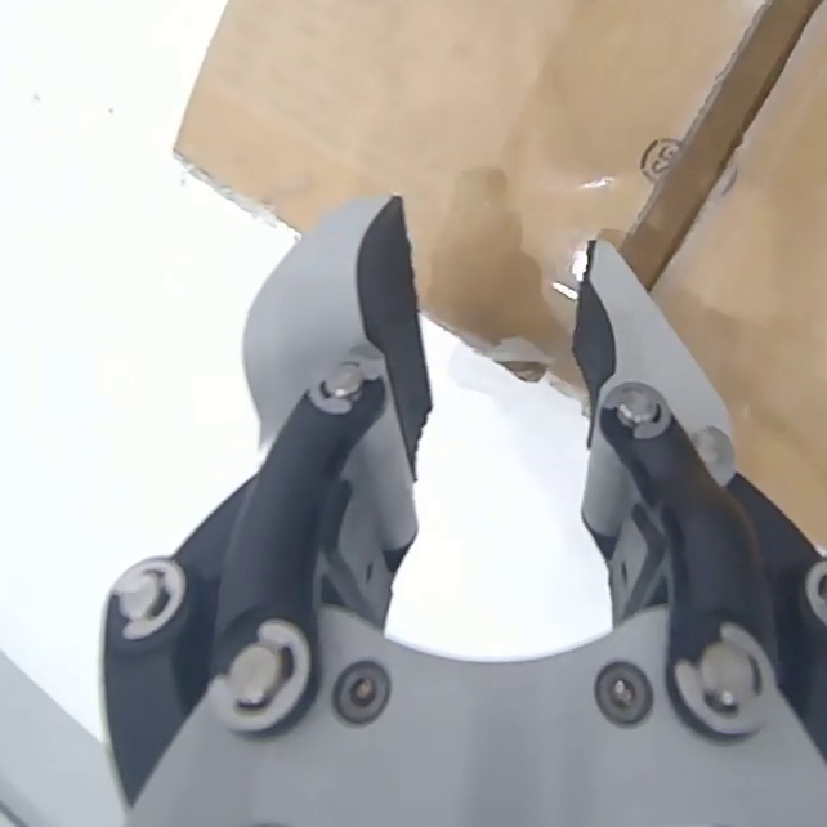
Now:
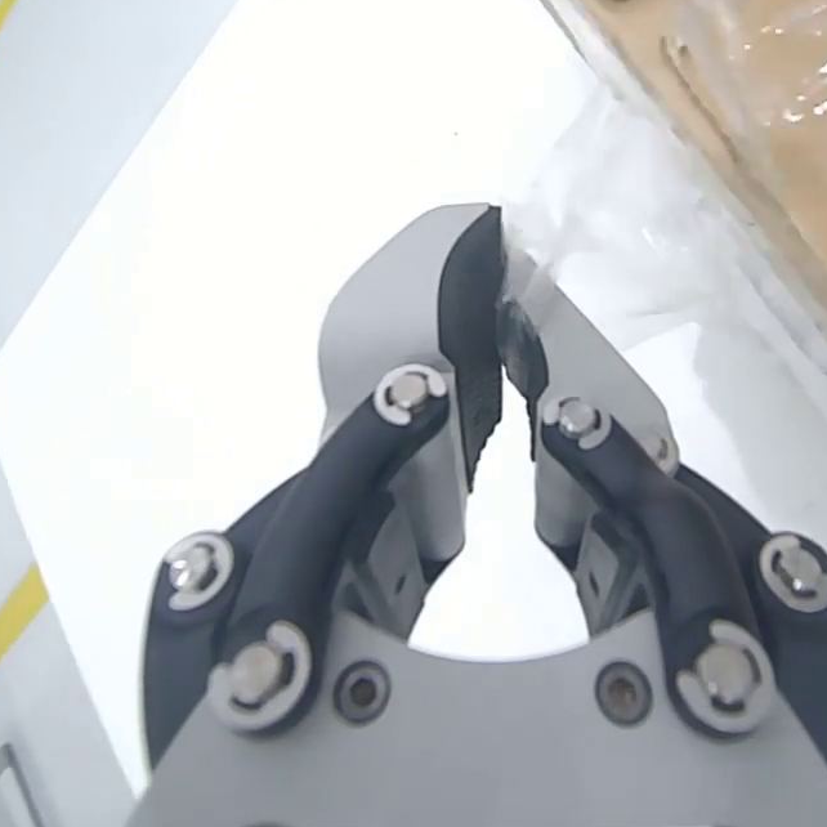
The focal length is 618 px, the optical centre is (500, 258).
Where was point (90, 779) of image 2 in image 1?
[45, 750]
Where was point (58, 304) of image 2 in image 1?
out of view
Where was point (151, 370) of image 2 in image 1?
out of view
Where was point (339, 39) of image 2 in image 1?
[93, 4]
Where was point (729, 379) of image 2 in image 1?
hidden
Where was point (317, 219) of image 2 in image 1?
[118, 192]
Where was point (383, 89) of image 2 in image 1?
[153, 53]
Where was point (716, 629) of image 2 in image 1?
on the gripper
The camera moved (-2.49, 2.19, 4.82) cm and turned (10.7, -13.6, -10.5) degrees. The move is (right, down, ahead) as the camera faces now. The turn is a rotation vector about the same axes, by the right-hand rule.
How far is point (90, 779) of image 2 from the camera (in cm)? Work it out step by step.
Match in image 1: (45, 750)
Lens distortion: too large to triangulate
Depth by eye ≈ 124.1 cm
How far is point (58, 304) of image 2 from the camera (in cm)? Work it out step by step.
Match in image 1: out of view, so can't triangulate
Depth by eye ≈ 45.9 cm
